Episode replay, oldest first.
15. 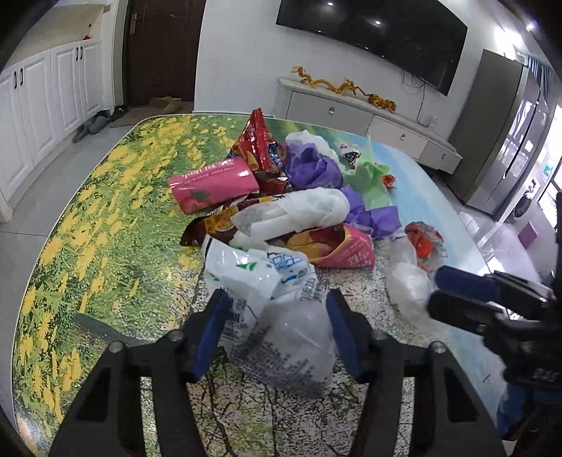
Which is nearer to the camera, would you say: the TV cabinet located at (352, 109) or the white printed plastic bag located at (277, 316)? It looks like the white printed plastic bag is nearer.
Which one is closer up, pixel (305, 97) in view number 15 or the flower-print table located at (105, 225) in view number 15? Pretty sure it's the flower-print table located at (105, 225) in view number 15.
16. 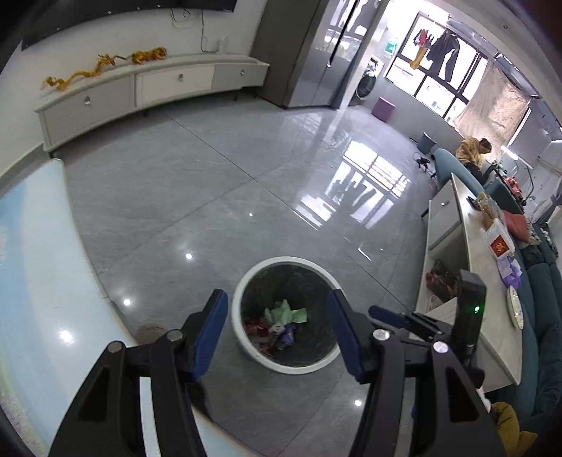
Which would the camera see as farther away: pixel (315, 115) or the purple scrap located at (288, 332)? Probably pixel (315, 115).
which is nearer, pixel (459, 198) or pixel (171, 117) Pixel (459, 198) is nearer.
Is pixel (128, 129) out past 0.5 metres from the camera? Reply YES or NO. YES
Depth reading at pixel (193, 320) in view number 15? It's about 0.084 metres away.
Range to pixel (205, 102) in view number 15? It's about 1.326 metres away.
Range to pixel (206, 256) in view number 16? Depth: 0.716 metres.
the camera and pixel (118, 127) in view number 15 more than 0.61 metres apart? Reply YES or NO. YES
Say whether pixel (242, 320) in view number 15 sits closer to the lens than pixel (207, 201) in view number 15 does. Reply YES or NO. YES
